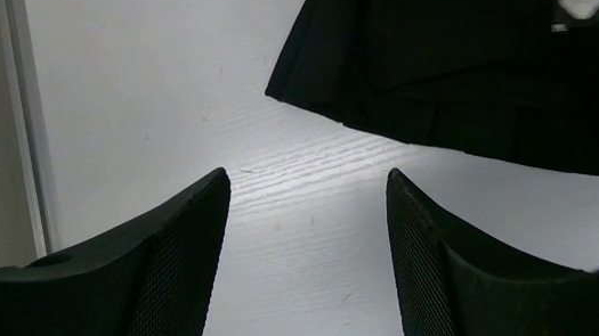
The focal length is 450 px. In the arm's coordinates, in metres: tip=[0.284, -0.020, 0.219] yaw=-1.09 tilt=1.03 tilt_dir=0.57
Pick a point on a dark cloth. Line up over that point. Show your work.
Dark cloth: pixel (422, 42)
Spot straight below the gripper: (356, 183)
Error right in the image: about 0.052 m
Error up in the image: about 0.106 m
Image right, in the arm's axes = (cos(yaw), sin(yaw)) = (cos(-1.09), sin(-1.09)) = (0.462, -0.887)
Image up, in the arm's axes = (-sin(yaw), cos(yaw)) = (0.887, 0.462)
Move = error right * image right + error up * image up = 0.052 * (0.462, -0.887) + 0.106 * (0.887, 0.462) = (0.118, 0.003) m
Target = tip + move = (0.284, -0.020) + (0.118, 0.003) = (0.402, -0.017) m
Distance to move = sqrt(0.118^2 + 0.003^2) = 0.118 m
Lined up before moving (within 0.02 m)? 0.118 >= 0.02, so no
